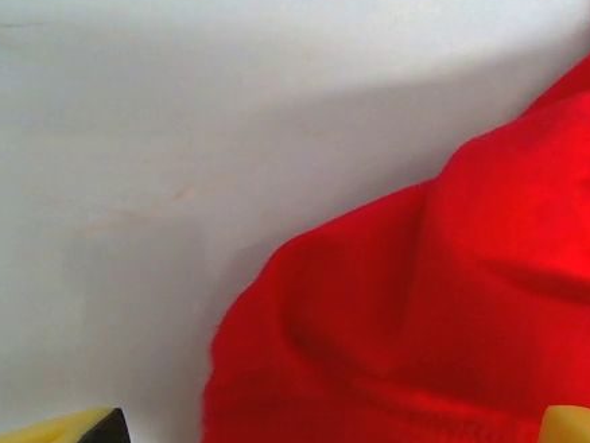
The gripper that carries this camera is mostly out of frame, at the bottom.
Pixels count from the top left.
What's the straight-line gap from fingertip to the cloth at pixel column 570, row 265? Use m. approx 0.067 m
